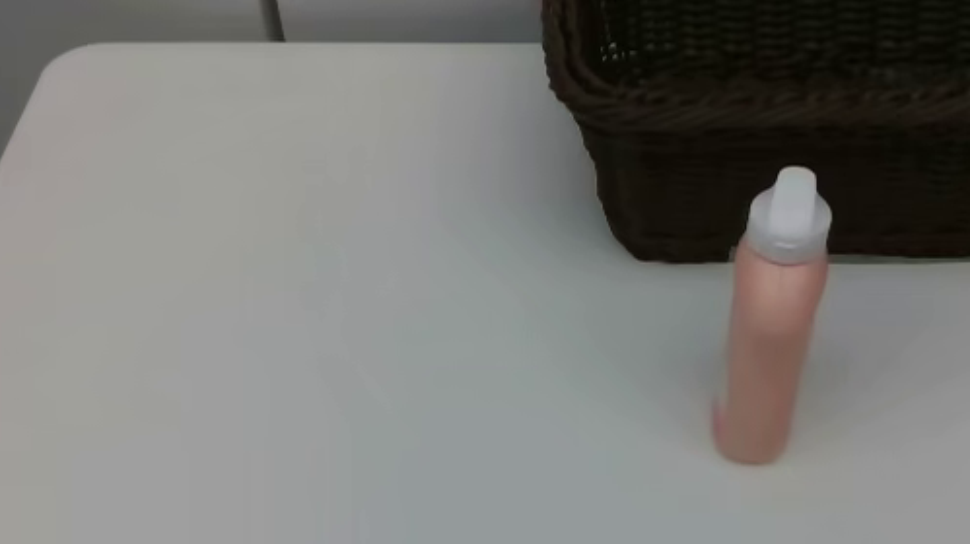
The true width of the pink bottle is 2.8 centimetres.
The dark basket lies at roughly 45.9 centimetres from the camera.
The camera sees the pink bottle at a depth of 40.6 centimetres.
